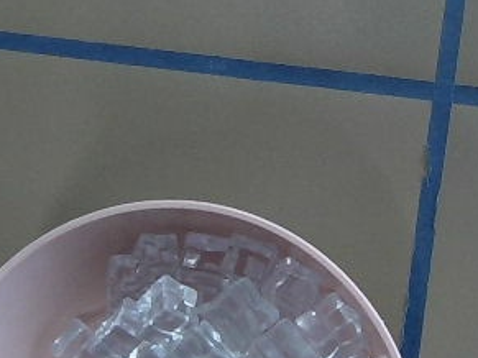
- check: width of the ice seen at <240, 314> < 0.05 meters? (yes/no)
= Yes.
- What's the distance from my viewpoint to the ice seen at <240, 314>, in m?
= 0.337
